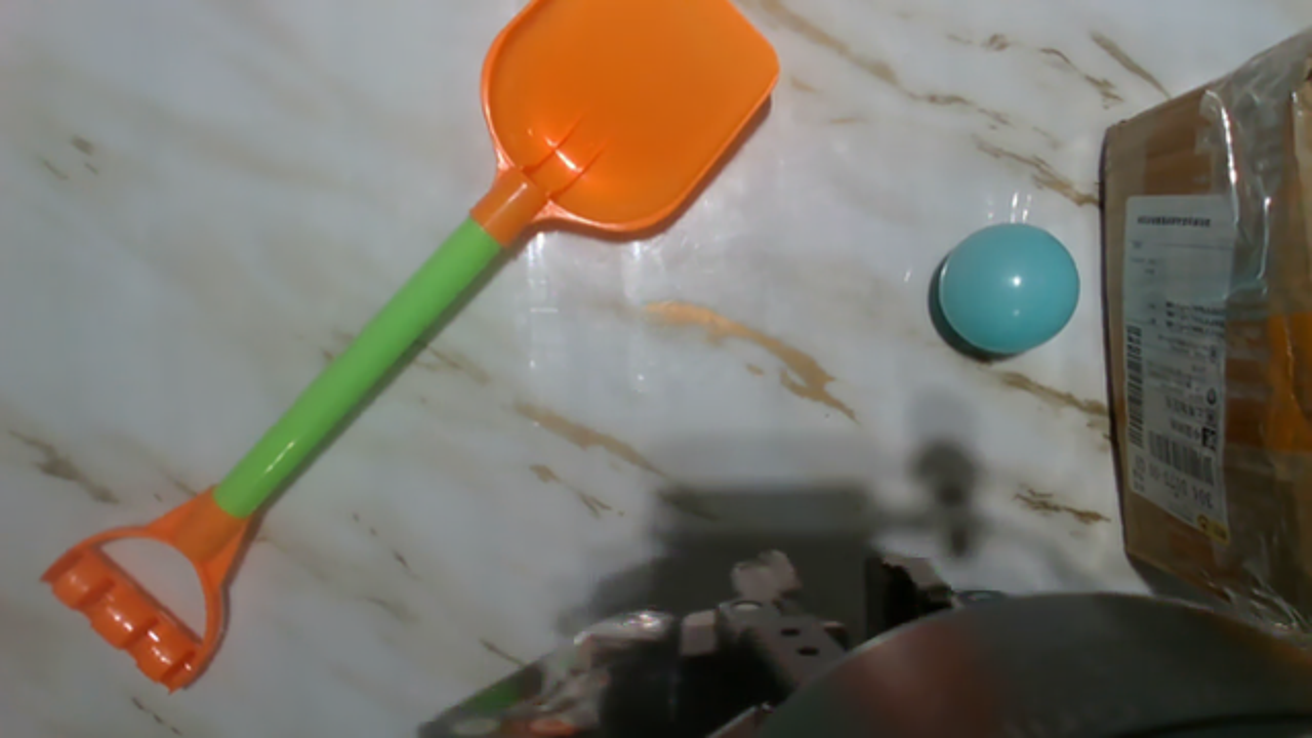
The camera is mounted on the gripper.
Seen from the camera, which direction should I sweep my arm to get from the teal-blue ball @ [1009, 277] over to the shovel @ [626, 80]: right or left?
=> left
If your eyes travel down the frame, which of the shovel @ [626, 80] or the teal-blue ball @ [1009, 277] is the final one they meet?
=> the teal-blue ball
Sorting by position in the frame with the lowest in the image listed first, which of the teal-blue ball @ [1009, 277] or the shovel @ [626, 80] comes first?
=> the teal-blue ball
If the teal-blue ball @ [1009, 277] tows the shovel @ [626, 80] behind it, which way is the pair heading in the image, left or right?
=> right
